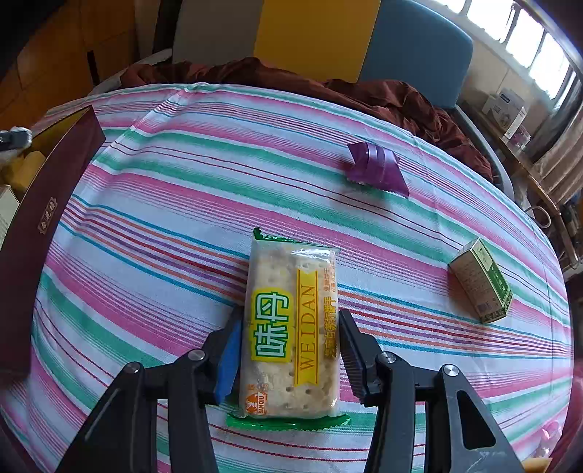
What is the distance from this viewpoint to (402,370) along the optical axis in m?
0.07

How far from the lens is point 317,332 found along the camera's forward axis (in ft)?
0.33

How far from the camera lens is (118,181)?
14.9 cm

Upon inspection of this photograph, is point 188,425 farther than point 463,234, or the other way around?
point 463,234

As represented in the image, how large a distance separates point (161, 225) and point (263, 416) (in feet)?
0.43

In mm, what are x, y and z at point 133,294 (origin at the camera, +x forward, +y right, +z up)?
(111, -95, -24)

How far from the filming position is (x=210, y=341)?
0.09 m

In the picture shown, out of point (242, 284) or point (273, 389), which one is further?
point (242, 284)

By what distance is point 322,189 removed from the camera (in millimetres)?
172

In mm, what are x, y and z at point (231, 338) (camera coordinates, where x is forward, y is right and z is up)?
(90, -25, -36)

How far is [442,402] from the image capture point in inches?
2.01

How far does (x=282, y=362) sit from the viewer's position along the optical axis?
0.307 feet

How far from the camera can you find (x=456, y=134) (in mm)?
370

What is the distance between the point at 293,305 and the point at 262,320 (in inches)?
0.64

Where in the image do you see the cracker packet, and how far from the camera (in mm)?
[289, 324], 101 mm

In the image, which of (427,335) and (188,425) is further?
(427,335)

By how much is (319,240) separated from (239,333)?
0.265 ft

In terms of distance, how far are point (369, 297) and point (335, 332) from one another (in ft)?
0.15
